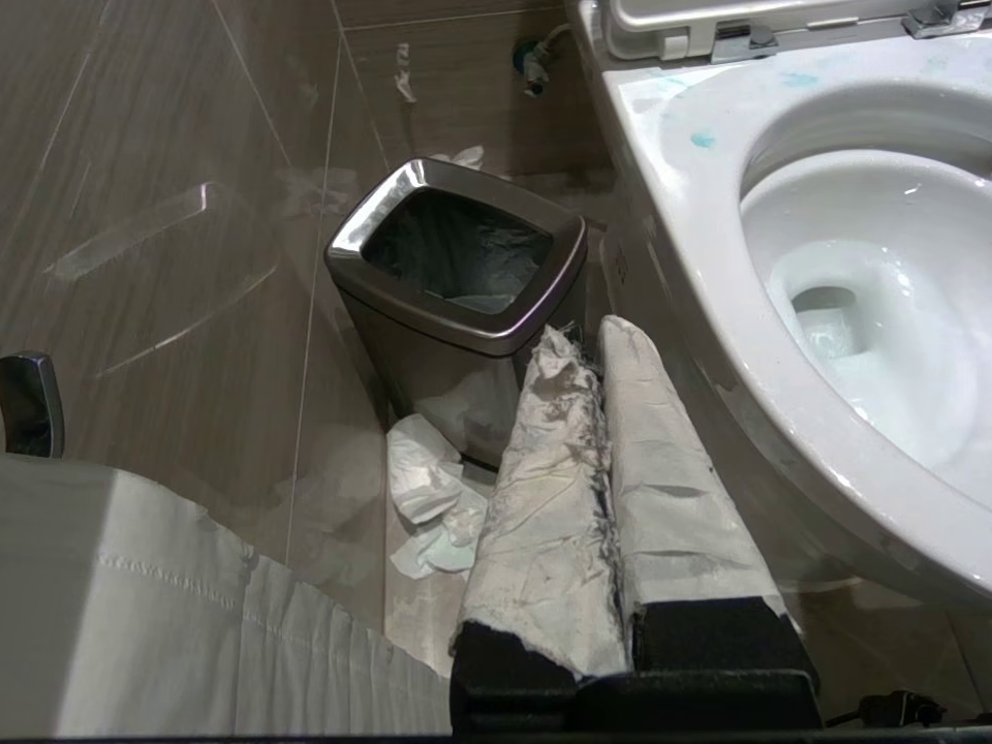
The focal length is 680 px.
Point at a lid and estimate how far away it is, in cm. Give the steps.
Location: (671, 29)
Opposite edges: (605, 31), (970, 31)
Size in pixels = 970 - 605 = 365 px
Actual size ≈ 30.2 cm
Distance = focal length · actual size / size in pixels = 680 · 30.2 / 365 = 56.3 cm
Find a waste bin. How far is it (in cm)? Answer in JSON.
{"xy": [455, 259], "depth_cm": 77.7}
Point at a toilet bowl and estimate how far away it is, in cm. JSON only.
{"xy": [895, 244], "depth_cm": 63.9}
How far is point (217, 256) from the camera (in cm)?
47.5
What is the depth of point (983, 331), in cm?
58.9
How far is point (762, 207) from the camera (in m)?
0.576
